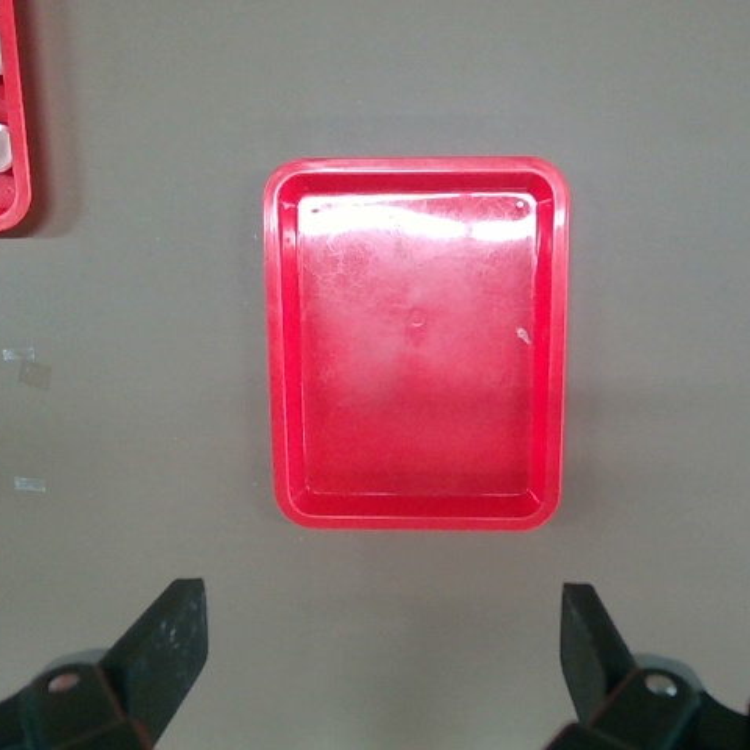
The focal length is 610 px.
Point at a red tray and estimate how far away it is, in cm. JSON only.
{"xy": [417, 272], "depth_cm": 55.4}
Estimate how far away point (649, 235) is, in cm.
54.3
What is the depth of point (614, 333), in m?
0.56
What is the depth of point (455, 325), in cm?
56.0
